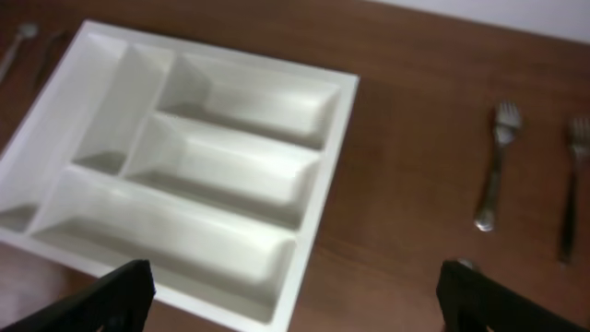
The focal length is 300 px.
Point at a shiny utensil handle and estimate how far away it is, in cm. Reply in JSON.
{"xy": [568, 229], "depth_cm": 36.1}
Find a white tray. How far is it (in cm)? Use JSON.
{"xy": [171, 156], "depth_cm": 43.7}
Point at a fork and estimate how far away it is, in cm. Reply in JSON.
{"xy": [509, 120], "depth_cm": 40.5}
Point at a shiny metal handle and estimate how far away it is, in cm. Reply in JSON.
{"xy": [15, 47], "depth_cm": 52.8}
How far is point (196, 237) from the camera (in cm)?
39.6
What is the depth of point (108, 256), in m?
0.38
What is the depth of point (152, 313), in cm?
37.4
